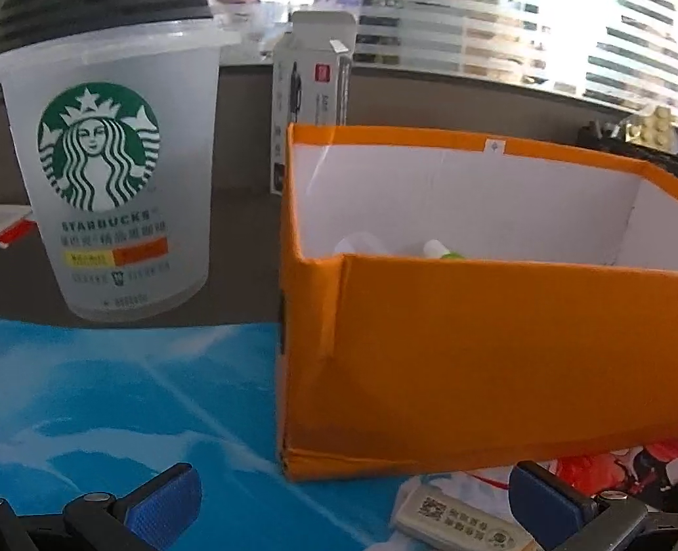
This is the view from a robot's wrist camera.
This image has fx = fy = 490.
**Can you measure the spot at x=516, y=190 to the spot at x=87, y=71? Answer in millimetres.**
286 millimetres

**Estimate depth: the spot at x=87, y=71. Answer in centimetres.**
20.4 centimetres

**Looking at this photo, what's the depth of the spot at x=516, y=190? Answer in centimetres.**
33.8 centimetres

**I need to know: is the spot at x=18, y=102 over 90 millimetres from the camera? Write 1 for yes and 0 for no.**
1

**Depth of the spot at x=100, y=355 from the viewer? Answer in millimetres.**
253 millimetres

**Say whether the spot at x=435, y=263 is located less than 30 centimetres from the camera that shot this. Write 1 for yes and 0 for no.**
1

